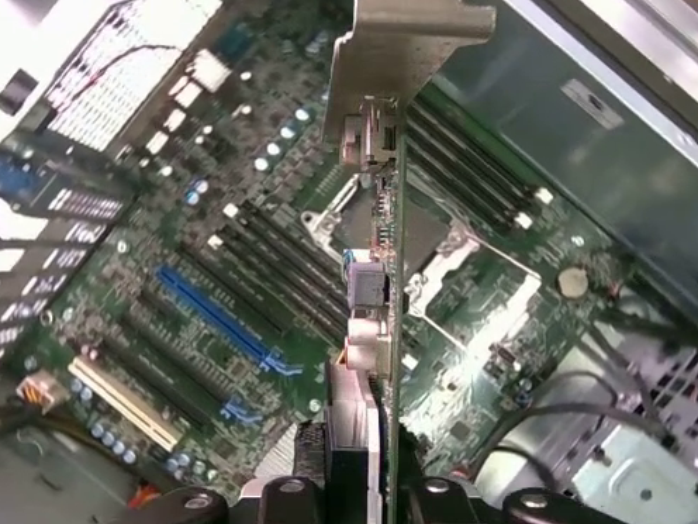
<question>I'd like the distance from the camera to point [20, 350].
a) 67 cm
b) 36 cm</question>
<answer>b)</answer>
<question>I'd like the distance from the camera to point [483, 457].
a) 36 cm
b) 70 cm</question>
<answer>a)</answer>
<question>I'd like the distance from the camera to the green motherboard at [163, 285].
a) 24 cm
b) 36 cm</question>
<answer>b)</answer>
